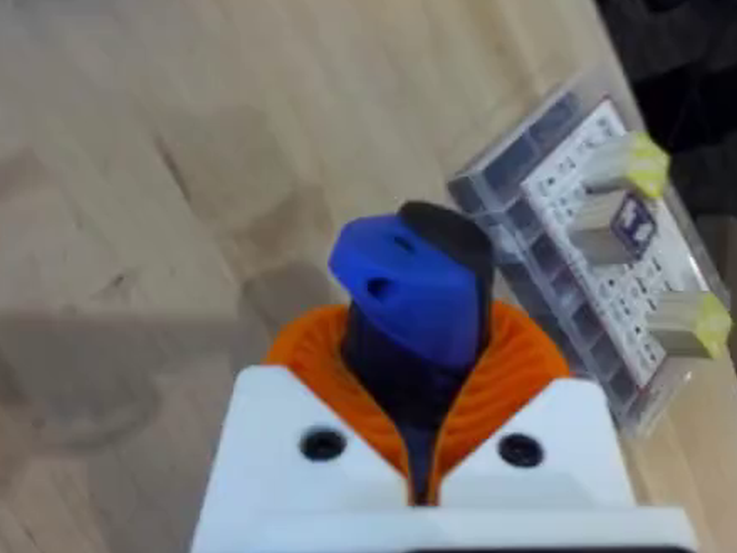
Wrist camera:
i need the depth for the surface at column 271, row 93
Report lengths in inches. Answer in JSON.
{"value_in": 11.7}
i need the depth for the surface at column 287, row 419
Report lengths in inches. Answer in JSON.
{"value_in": 5.8}
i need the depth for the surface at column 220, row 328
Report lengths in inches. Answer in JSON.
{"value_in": 10.9}
